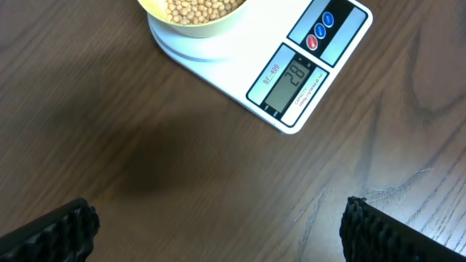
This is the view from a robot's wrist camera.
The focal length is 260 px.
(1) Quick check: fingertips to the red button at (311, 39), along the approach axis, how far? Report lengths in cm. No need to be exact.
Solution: 20 cm
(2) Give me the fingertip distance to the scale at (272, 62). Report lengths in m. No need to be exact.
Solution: 0.20 m
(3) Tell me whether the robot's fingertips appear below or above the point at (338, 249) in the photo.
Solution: above
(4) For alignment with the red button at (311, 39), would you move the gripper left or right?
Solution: right
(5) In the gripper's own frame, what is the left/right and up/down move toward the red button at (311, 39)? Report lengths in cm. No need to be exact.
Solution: 9 cm to the right / 3 cm up
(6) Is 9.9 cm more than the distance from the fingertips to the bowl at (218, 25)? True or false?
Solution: false
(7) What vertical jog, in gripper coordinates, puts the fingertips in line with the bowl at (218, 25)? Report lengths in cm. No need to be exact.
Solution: 5 cm up
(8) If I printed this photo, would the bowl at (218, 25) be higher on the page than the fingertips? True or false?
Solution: true
